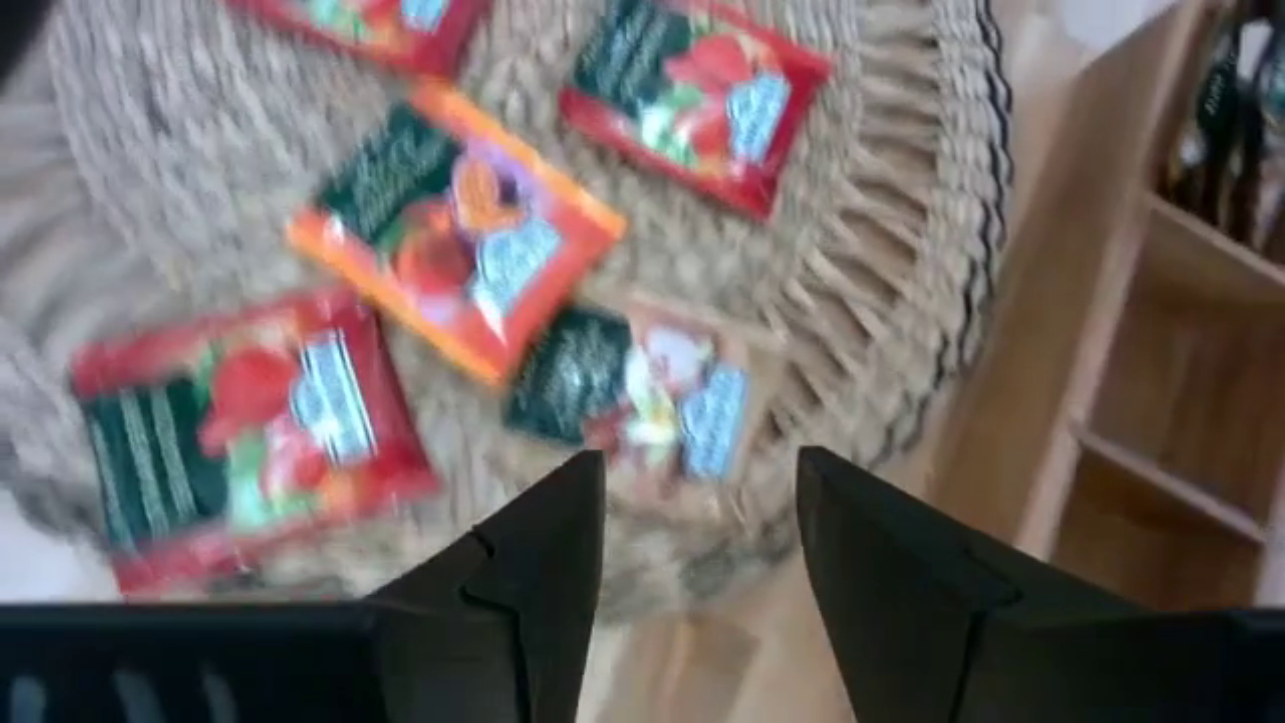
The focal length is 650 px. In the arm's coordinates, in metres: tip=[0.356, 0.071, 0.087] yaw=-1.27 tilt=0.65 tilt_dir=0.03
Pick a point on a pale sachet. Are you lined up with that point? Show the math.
Pale sachet: pixel (637, 390)
Where the gripper would land if it went straight down: (628, 511)
Error right in the image ≈ 0.002 m
Error up in the image ≈ 0.034 m
Image right, in the arm's axes = (cos(yaw), sin(yaw)) = (cos(-1.27), sin(-1.27)) = (0.296, -0.955)
Image up, in the arm's axes = (-sin(yaw), cos(yaw)) = (0.955, 0.296)
Move = error right · image right + error up · image up = 0.002 · (0.296, -0.955) + 0.034 · (0.955, 0.296) = (0.033, 0.008) m
Goal = tip + move = (0.356, 0.071) + (0.033, 0.008) = (0.389, 0.079) m
Length of the move = √(0.033² + 0.008²) = 0.034 m
Lined up (within 0.02 m)? 0.034 ≥ 0.02, so no
